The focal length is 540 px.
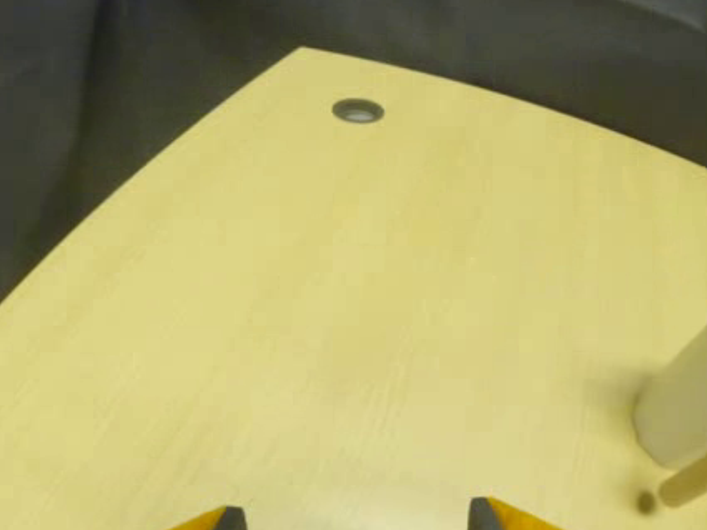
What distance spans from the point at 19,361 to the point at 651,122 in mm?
763

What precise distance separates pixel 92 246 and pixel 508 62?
1.811 feet

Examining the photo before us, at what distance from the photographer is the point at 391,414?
0.348 meters

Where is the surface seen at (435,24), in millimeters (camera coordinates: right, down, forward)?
(105, -361, 628)

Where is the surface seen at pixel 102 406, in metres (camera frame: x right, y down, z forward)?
(-0.173, 0.108, 0.325)

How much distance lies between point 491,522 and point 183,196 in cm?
43.8

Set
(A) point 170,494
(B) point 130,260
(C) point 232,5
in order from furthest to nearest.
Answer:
(C) point 232,5, (B) point 130,260, (A) point 170,494

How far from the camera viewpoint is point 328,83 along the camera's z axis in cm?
65.3

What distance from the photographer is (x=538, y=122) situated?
641mm

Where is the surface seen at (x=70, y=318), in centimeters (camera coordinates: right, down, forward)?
(-22.2, 4.5, 37.4)

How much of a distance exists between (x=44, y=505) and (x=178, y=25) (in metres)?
0.777

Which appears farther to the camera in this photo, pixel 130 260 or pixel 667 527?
pixel 130 260

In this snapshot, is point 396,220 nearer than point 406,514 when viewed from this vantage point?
No

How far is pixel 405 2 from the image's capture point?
618 mm

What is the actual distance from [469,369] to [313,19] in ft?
1.911

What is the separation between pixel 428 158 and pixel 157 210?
0.286 m

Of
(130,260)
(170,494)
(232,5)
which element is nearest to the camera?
(170,494)

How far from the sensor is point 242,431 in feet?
1.072

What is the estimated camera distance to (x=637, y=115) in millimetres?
610

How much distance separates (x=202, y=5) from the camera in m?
0.706

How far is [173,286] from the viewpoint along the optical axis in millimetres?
408

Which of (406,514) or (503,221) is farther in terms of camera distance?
(503,221)

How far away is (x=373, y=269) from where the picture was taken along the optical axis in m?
0.443
